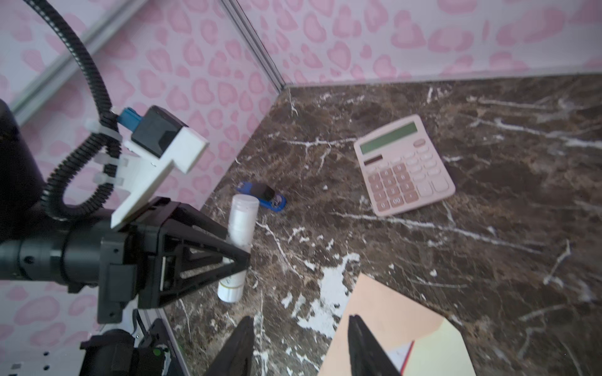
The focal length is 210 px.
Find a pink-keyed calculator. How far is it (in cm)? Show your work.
Position in the image: (406, 176)
Endpoints: (388, 124), (417, 207)
Size in pixels = √((417 − 388)² + (207 − 124)²) = 88 px
Real size ≈ 14.9 cm
Depth = focal length × real size / size in pixels = 210 × 14.9 / 88 = 35.6 cm
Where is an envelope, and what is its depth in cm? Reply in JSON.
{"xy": [423, 345], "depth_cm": 25.3}
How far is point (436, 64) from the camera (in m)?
0.446
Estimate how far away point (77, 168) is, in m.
0.146
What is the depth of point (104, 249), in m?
0.138
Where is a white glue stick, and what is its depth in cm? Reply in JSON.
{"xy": [245, 204], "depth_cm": 19.9}
